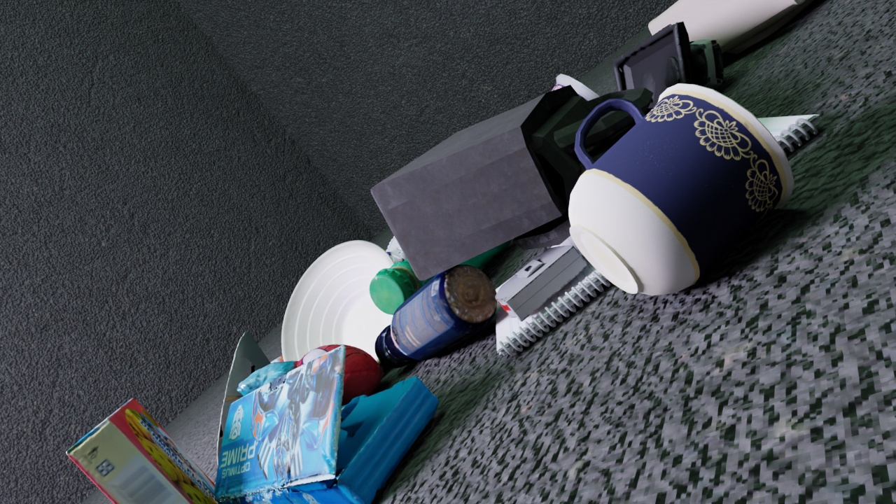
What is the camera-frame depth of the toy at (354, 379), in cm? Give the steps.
Edges: (245, 377), (376, 388)
Real span across the line of sight: about 12.4 cm
Span in the image = sqrt((376 - 245)^2 + (388 - 377)^2) = 131 px
Focal length: about 640 px
Depth = focal length * real span / span in the image = 640 * 12.4 / 131 = 60.6 cm
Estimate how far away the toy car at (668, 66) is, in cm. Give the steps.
Edges: (615, 75), (720, 49)
Real span across the line of sight: about 12.4 cm
Span in the image = sqrt((720 - 615)^2 + (75 - 49)^2) = 108 px
Depth = focal length * real span / span in the image = 640 * 12.4 / 108 = 73.5 cm
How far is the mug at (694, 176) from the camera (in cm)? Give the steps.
Edges: (572, 189), (792, 189)
Real span across the line of sight: about 11.8 cm
Span in the image = 792 - 572 = 220 px
Depth = focal length * real span / span in the image = 640 * 11.8 / 220 = 34.3 cm
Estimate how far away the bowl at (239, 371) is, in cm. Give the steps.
Edges: (264, 352), (218, 460)
Real span across the line of sight: about 14.7 cm
Span in the image = sqrt((264 - 218)^2 + (460 - 352)^2) = 117 px
Depth = focal length * real span / span in the image = 640 * 14.7 / 117 = 80.4 cm
